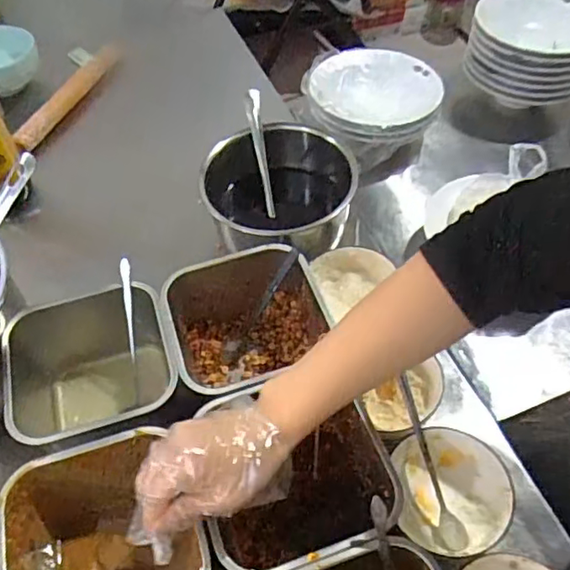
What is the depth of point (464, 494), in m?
0.529
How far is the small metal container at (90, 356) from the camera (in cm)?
62.2
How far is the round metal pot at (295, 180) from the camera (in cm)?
77.0
